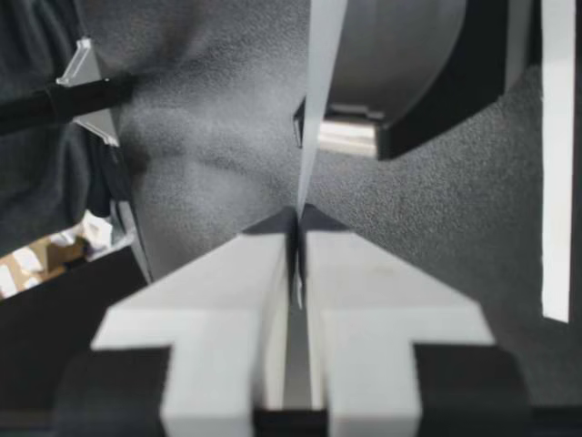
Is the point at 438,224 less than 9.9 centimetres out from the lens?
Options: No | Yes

No

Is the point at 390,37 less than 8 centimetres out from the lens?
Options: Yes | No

No

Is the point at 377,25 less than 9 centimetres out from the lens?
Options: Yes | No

No

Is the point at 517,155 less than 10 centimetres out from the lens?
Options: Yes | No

No

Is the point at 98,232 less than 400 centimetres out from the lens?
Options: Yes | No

Yes

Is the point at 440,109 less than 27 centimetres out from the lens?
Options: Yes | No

Yes

